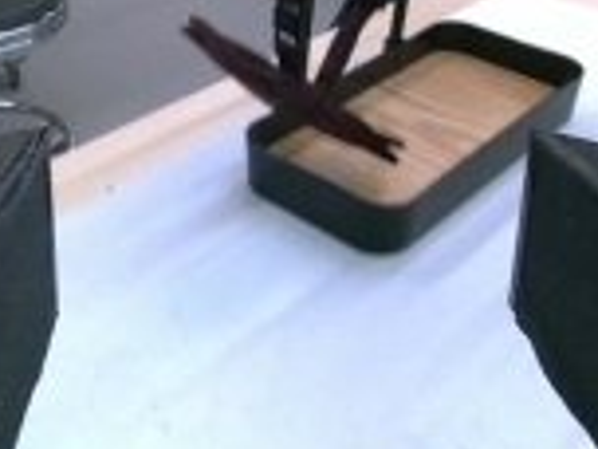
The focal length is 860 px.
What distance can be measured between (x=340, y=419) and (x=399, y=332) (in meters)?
0.054

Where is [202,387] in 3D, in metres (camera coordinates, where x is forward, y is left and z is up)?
(0.338, 0.039, -0.063)

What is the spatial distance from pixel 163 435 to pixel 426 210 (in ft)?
0.542

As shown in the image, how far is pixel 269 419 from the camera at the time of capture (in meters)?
0.329

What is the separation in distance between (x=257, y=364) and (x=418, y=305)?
0.079 metres

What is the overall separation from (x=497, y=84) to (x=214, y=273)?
234 mm

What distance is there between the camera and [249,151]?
1.403 feet

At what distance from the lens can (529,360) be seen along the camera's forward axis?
0.361m

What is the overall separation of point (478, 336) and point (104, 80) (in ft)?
5.170

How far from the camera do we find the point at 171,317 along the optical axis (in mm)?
367

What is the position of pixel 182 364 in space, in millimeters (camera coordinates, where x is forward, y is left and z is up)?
(346, 48, -56)

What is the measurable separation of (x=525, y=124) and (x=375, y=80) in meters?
0.094

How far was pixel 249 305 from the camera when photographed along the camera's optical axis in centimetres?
37.6

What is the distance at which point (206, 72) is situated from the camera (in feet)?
6.094

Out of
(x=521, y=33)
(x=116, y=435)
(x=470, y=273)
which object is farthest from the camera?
(x=521, y=33)

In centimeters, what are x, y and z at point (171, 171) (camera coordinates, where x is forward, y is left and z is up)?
(45.3, 6.9, 2.9)

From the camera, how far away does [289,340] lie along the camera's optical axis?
1.184 ft

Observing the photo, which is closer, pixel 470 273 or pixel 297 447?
pixel 297 447

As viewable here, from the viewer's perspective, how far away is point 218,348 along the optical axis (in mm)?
356

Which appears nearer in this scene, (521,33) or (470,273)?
(470,273)

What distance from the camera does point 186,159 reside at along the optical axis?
46.3 cm

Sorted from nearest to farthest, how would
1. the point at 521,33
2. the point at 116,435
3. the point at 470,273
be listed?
the point at 116,435 → the point at 470,273 → the point at 521,33

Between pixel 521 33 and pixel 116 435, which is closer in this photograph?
pixel 116 435
